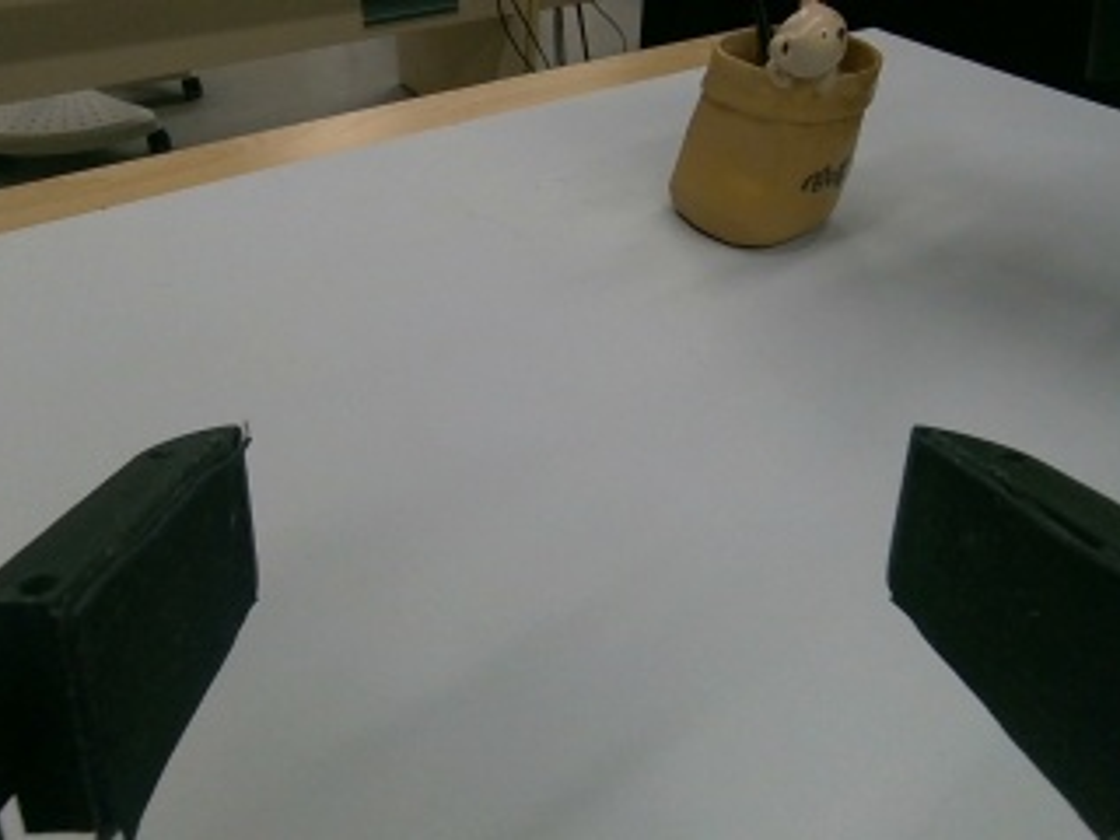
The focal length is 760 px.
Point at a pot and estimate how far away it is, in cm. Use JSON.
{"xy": [775, 145], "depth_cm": 32.4}
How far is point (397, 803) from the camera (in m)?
0.174
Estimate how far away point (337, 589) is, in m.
0.216
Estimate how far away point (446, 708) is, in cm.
19.1
